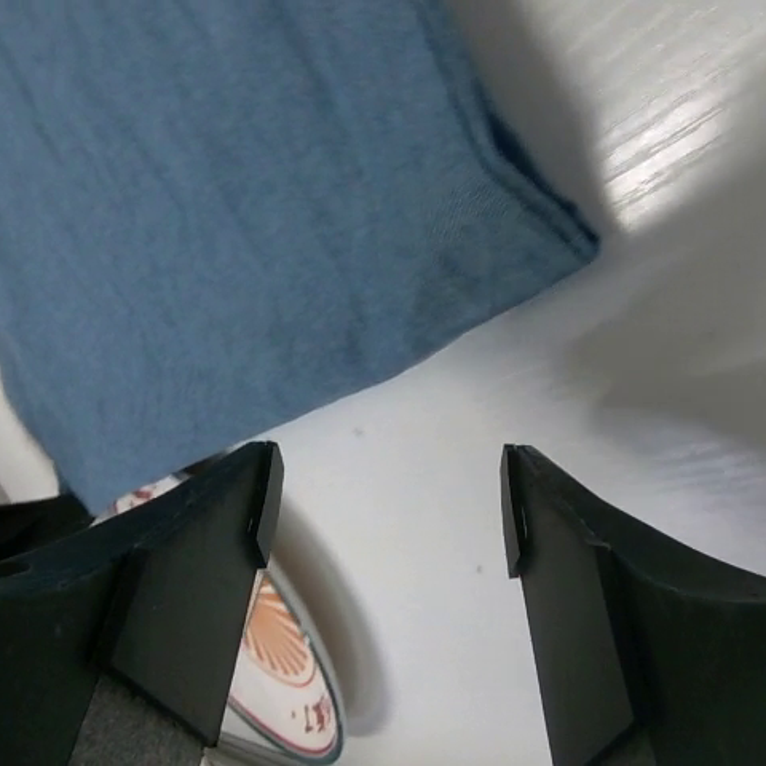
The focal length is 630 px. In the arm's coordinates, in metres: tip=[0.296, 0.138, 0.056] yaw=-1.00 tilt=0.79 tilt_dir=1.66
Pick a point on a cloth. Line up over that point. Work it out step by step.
Cloth: pixel (205, 216)
Spot straight below the gripper: (487, 392)
Error right in the picture ~ -0.115 m
Error up in the picture ~ 0.030 m
Picture right, in the arm's axes = (cos(yaw), sin(yaw)) = (cos(-1.00), sin(-1.00)) = (0.540, -0.841)
Picture up, in the arm's axes = (-sin(yaw), cos(yaw)) = (0.841, 0.540)
Move = error right * picture right + error up * picture up = -0.115 * (0.540, -0.841) + 0.030 * (0.841, 0.540) = (-0.037, 0.113) m
Target = tip + move = (0.296, 0.138) + (-0.037, 0.113) = (0.259, 0.251) m
Distance to move = sqrt((-0.037)**2 + 0.113**2) = 0.119 m
Lined up to begin with (within 0.02 m)? 0.119 >= 0.02, so no
